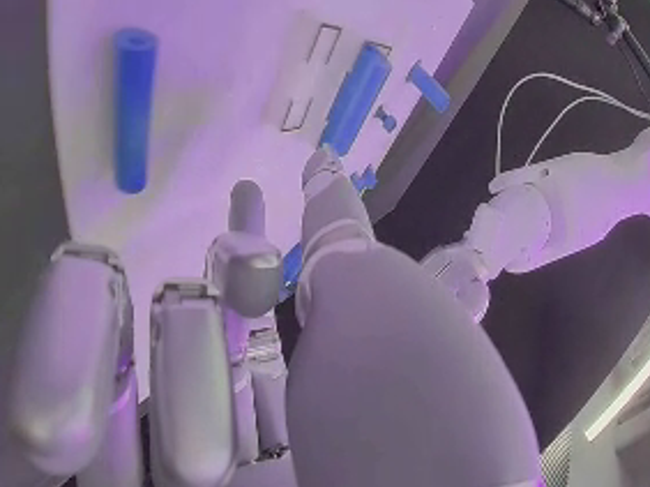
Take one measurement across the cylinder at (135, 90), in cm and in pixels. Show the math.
True size ≈ 5.0 cm
Endpoints: (135, 28), (135, 192)
Size in the image = 192 - 28 = 164 px
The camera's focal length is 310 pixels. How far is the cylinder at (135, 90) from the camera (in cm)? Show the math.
Depth = focal length · true size / size in the image = 310 · 5.0 / 164 = 9.5 cm
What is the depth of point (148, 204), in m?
0.146
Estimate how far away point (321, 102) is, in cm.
20.3
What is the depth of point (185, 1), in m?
0.091
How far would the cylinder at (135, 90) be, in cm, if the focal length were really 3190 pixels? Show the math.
Depth = focal length · true size / size in the image = 3190 · 5.0 / 164 = 97.3 cm
